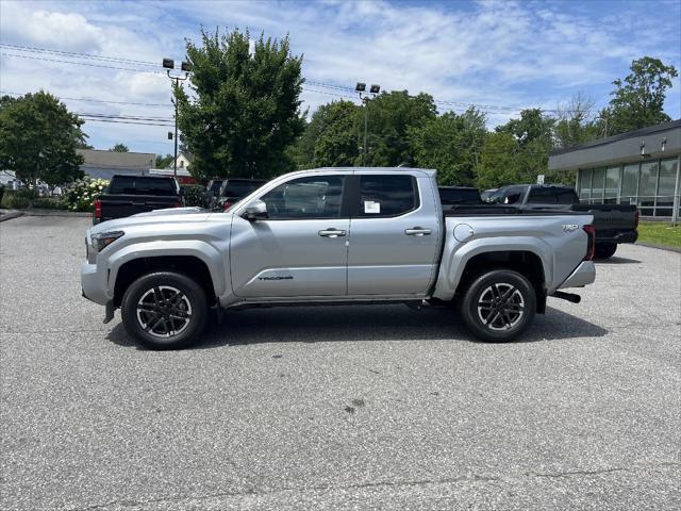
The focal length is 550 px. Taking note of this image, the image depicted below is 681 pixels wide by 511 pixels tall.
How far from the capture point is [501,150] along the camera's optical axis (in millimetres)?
56594

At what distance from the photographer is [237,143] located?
22906 mm

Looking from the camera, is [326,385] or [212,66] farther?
[212,66]

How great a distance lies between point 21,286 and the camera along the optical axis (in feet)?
28.7

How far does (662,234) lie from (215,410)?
19998 millimetres

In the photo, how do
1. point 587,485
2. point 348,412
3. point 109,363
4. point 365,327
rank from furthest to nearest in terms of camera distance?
point 365,327
point 109,363
point 348,412
point 587,485

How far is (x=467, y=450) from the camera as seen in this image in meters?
3.57

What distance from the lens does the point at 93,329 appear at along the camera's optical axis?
6387 millimetres

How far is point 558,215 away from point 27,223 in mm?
20424

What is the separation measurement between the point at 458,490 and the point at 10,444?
2837 millimetres

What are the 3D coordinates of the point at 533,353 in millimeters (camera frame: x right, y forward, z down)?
(1993, 5688, 1016)

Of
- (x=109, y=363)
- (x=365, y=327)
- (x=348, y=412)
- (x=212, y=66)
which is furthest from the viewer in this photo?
(x=212, y=66)

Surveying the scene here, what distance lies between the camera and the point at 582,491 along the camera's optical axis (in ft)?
10.3

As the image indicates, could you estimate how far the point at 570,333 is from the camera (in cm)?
652

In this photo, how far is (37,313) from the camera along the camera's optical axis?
705 cm

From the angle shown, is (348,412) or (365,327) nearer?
(348,412)

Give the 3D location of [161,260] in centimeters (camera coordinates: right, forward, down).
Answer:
(-187, 576, 5)

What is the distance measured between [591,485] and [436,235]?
3166 millimetres

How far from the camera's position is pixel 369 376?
4910 mm

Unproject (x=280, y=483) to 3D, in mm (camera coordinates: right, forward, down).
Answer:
(-345, 3166, 1311)

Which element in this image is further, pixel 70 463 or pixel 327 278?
pixel 327 278

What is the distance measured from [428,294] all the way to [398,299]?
0.34 metres

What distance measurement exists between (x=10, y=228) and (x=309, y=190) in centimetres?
1660
